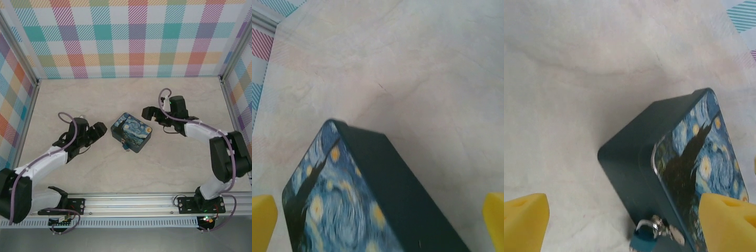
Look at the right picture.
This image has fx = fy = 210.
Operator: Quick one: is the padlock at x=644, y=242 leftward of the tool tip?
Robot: Nope.
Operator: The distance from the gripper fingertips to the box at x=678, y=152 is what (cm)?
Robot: Approximately 9.2 cm.
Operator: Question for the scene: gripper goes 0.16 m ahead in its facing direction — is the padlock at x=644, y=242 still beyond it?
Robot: Nope.
